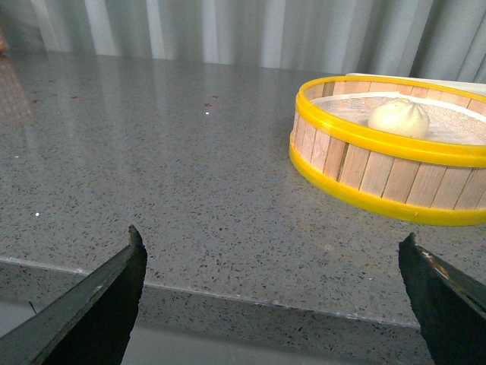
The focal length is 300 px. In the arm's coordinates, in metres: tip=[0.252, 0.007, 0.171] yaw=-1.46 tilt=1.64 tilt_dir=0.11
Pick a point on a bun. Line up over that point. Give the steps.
Bun: at (400, 117)
Spot straight below the gripper: below the image
Offset right in the image: about 0.147 m
Offset up in the image: about 0.211 m
Image right, in the arm's axes = (cos(yaw), sin(yaw)) = (cos(-1.46), sin(-1.46)) = (0.111, -0.994)
Image up, in the arm's axes = (-sin(yaw), cos(yaw)) = (0.994, 0.111)
Move = offset right * image right + offset up * image up = 0.147 * (0.111, -0.994) + 0.211 * (0.994, 0.111) = (0.226, -0.123) m
Goal = tip + move = (0.252, 0.007) + (0.226, -0.123) = (0.478, -0.116) m
Distance to move = sqrt(0.226^2 + (-0.123)^2) = 0.257 m
Already lined up (within 0.02 m)? 0.257 >= 0.02, so no
